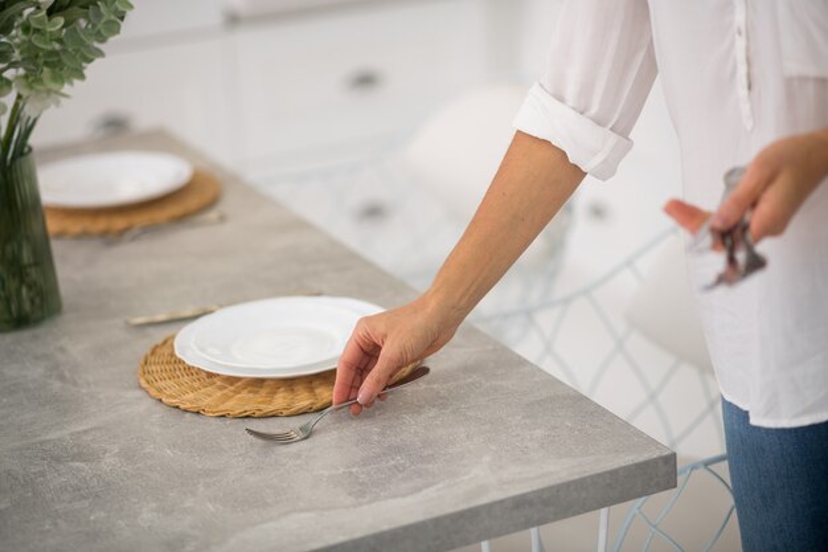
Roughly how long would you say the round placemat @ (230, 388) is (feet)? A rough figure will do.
Maybe 1 ft.
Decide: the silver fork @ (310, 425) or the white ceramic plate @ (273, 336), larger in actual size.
The white ceramic plate is bigger.
